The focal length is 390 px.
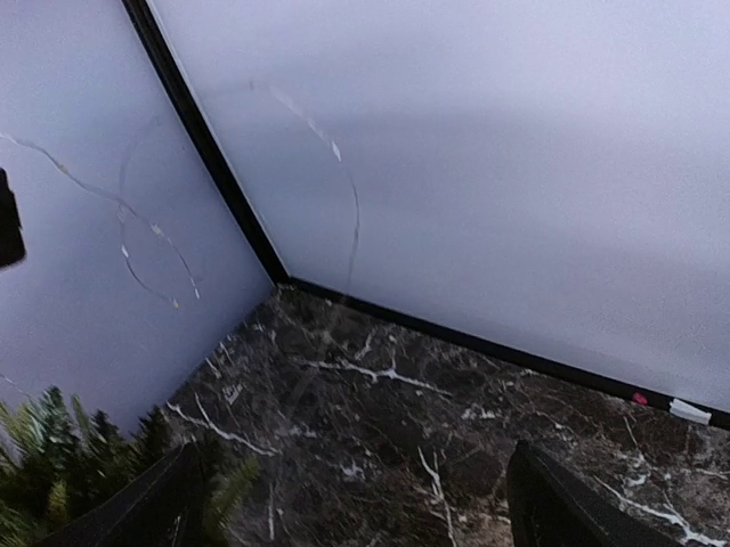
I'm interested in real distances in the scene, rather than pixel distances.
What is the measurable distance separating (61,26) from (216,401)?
70.2cm

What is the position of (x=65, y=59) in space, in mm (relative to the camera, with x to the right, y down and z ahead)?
(-470, -348, 447)

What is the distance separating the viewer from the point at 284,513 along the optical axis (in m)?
0.45

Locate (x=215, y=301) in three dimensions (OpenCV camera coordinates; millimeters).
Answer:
(-292, 57, 783)

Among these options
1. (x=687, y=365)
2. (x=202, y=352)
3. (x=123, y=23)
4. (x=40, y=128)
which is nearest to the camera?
(x=687, y=365)

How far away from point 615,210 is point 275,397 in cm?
54.4

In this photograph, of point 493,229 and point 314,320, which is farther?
point 314,320

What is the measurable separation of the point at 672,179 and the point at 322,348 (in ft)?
1.83

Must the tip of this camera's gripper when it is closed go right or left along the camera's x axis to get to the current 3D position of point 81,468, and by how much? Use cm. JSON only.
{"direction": "left", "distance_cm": 15.4}

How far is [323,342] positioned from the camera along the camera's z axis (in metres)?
0.67

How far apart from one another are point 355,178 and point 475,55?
0.25 meters

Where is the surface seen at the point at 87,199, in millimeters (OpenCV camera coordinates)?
(-448, -124, 542)

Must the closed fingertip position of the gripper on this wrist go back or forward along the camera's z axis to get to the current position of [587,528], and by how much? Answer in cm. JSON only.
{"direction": "back", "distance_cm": 4.0}

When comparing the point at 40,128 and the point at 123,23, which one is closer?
the point at 40,128

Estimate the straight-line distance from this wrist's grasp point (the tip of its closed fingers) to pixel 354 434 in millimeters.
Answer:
452

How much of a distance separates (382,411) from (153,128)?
2.005 ft

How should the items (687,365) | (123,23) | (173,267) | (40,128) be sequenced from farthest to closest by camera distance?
(173,267)
(123,23)
(40,128)
(687,365)

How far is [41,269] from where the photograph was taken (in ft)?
1.64

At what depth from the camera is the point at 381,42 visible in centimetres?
35.2

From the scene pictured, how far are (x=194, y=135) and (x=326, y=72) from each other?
348 millimetres

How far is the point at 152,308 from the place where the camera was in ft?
2.21

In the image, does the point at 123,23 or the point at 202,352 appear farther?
the point at 202,352

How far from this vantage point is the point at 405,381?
553mm

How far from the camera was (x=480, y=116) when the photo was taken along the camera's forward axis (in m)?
0.35

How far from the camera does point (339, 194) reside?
57.0cm

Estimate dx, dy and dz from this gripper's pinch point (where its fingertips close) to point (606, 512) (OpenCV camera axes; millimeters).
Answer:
(48, -6, -39)

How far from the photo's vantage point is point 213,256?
761 mm
